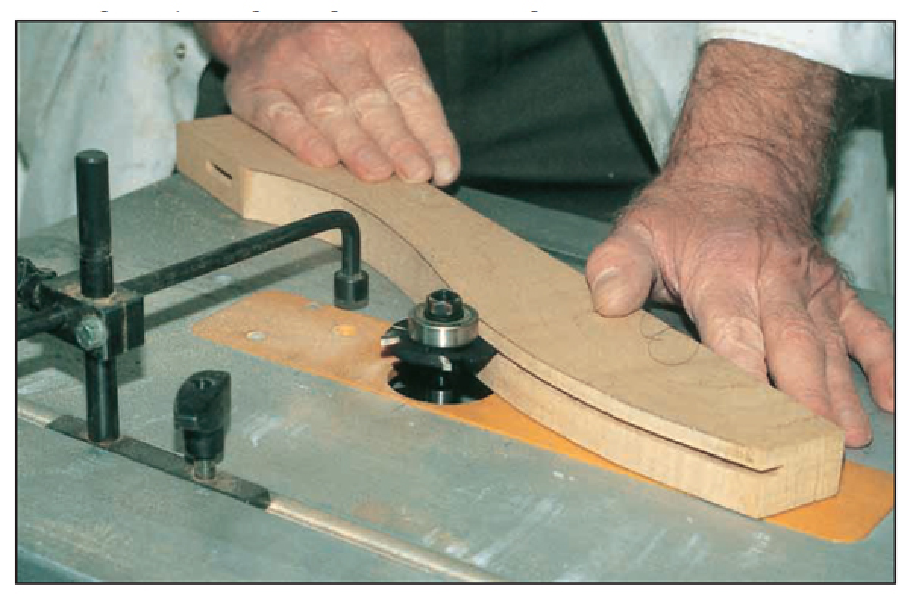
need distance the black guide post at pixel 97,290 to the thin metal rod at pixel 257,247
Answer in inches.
~4.2 in.
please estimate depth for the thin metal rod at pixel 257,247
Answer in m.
~1.008 m.
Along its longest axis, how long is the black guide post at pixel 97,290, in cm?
~13.5 cm.
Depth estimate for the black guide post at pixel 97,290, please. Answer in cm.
~92.9 cm.
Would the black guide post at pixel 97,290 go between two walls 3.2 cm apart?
Yep.
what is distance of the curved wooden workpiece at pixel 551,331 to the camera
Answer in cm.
~101.1 cm.
